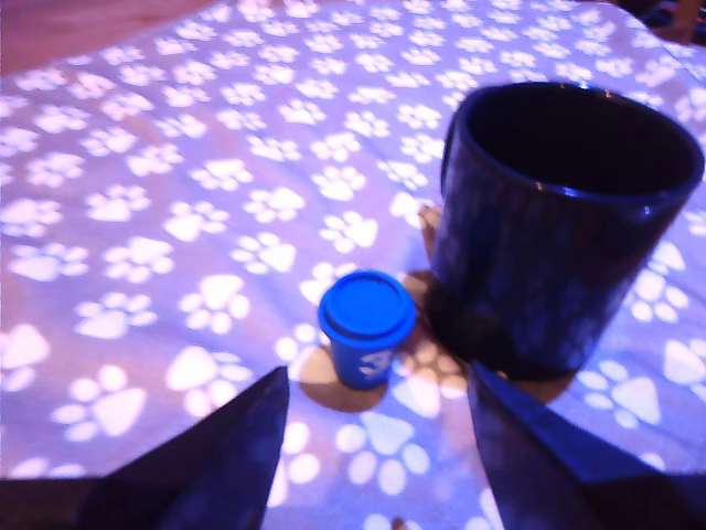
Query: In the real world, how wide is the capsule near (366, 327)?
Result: Maybe 3.3 cm.
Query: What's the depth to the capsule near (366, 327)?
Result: The depth is 17.3 cm.
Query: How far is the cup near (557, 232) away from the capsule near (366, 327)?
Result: 6.9 cm
